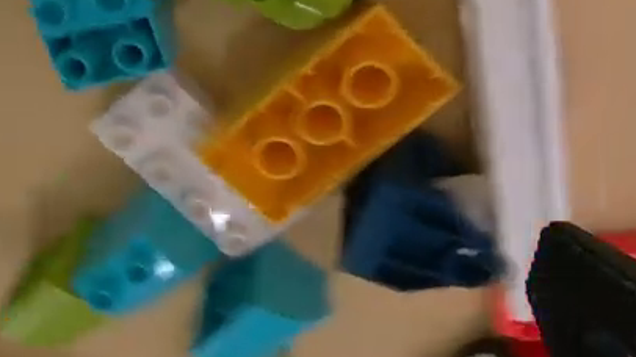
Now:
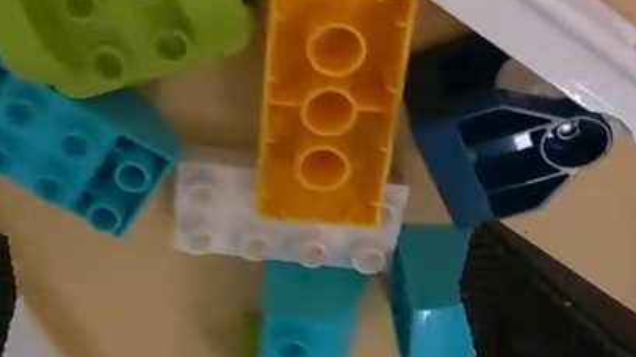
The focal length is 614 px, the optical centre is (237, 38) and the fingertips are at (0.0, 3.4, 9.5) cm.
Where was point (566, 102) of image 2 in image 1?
[483, 236]
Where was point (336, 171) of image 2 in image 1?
[281, 166]
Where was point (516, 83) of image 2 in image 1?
[459, 197]
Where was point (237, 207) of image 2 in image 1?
[172, 134]
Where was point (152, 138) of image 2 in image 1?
[162, 37]
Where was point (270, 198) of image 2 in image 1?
[221, 150]
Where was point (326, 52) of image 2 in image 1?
[360, 80]
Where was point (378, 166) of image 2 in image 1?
[315, 185]
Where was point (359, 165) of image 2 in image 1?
[302, 173]
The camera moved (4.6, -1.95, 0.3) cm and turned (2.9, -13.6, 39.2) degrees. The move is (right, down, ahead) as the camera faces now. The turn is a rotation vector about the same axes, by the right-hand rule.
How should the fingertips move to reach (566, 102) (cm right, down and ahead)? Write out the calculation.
Same point in image 1: (483, 236)
Lens distortion: small
Without the rotation = (483, 236) rotated by (-2.9, 13.6, -39.2) degrees = (766, 13)
Shift in x = 766 - 566 = 200 px
Pixels from centre = 766 - 237 = 529 px
Depth = (focal length * move right - pixels from centre * move ahead) / shift = (614 * 4.6 - 529 * 0.3) / 200 = (2824.4 - 158.7) / 200 = 2665.7 / 200 = 13.3 cm
Right of the camera = (x - centre x) * depth / focal length = (566 - 237) * 13.3 / 614 = 7.1 cm
Down from the camera = (y - centre y) * depth / focal length = (102 - 38) * 13.3 / 614 = 1.4 cm
Offset = (right, down, depth) - fingertips = (7.1, 1.4, 13.3) - (0.0, 3.4, 9.5) = (7.1, -2.0, 3.8) cm
Is that point where the fingertips would close? no
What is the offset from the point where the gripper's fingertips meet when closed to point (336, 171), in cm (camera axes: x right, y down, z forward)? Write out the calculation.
Same point in image 1: (281, 166)
Lens distortion: small
Without the rotation = (281, 166) rotated by (-2.9, 13.6, -39.2) degrees = (512, 94)
Shift in x = 512 - 336 = 176 px
Pixels from centre = 512 - 237 = 275 px
Depth = (focal length * move right - pixels from centre * move ahead) / shift = (614 * 4.6 - 275 * 0.3) / 176 = (2824.4 - 82.5) / 176 = 2741.9 / 176 = 15.6 cm
Right of the camera = (x - centre x) * depth / focal length = (336 - 237) * 15.6 / 614 = 2.5 cm
Down from the camera = (y - centre y) * depth / focal length = (171 - 38) * 15.6 / 614 = 3.4 cm
Offset = (right, down, depth) - fingertips = (2.5, 3.4, 15.6) - (0.0, 3.4, 9.5) = (2.5, 0.0, 6.1) cm
Is that point where the fingertips would close? no
